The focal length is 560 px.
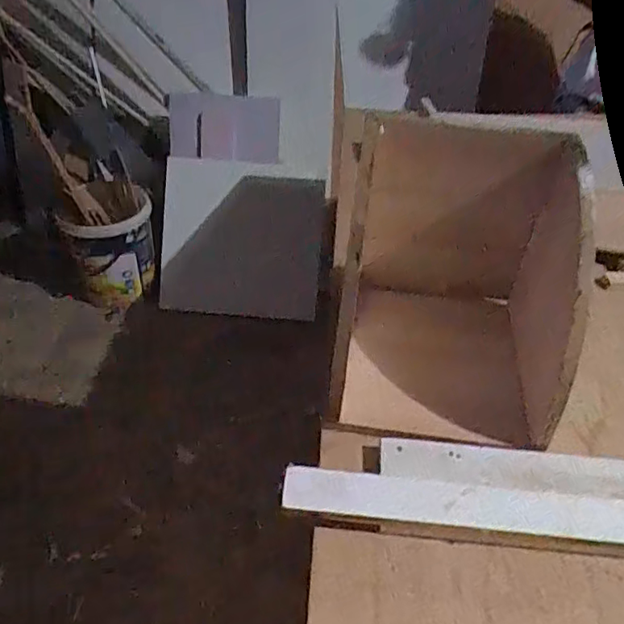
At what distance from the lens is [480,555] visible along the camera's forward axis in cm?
62.0

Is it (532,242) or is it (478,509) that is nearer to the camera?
(478,509)

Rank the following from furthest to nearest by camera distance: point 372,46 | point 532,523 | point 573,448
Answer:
point 372,46 > point 573,448 > point 532,523

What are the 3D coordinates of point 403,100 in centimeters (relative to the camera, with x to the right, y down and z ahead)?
(31.1, -71.8, 188.6)

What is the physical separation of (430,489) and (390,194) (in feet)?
1.327

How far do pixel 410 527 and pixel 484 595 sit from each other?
99 mm

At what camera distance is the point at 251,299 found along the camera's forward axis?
0.591 metres

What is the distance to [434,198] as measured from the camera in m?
0.807

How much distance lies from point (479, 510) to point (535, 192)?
1.461ft

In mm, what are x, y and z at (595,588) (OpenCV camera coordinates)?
(307, 300, 603)

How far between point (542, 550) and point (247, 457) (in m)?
0.352

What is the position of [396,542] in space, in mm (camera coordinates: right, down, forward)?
(95, 261, 628)

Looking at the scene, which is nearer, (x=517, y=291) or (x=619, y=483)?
(x=619, y=483)

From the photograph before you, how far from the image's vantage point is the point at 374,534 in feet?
2.086

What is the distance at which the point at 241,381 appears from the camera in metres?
0.615

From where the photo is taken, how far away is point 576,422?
760 mm

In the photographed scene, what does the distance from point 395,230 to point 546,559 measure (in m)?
0.471

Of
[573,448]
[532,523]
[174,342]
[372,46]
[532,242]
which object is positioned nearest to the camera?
[174,342]

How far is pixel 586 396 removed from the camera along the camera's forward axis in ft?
2.615

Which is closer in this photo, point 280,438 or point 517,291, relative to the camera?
point 280,438

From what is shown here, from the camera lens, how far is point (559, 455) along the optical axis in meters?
0.693

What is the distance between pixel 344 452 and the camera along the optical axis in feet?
2.410

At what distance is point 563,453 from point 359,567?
29.3 cm
